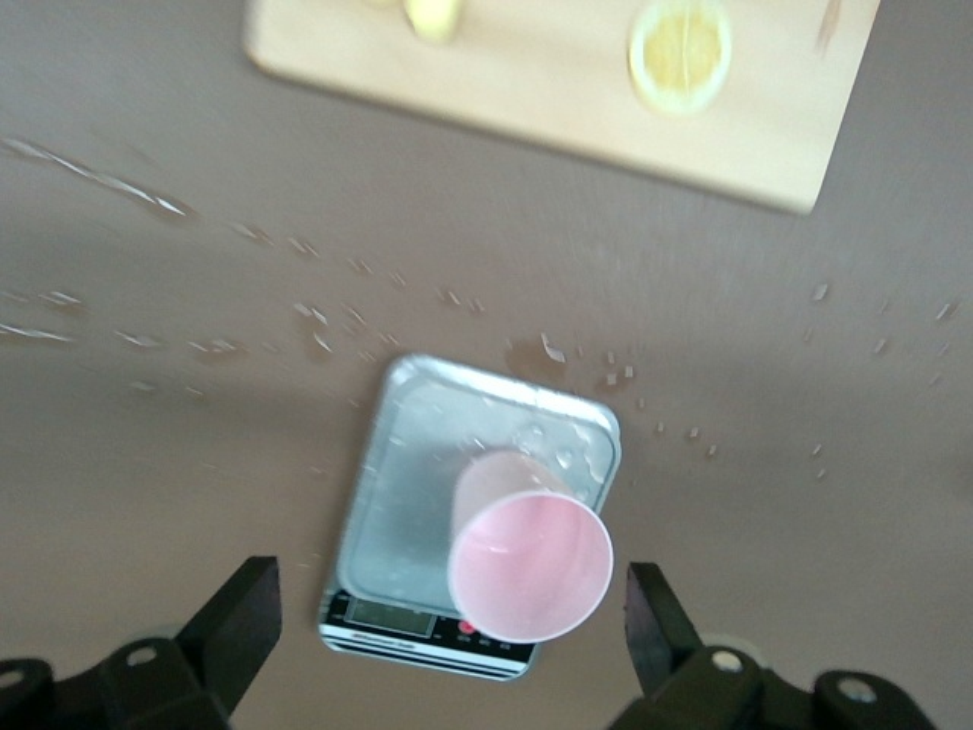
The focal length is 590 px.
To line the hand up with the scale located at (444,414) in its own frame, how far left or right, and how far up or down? Left: 1.6 centimeters, up: 2.3 centimeters
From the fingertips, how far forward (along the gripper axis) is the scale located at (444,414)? 17.1 centimeters
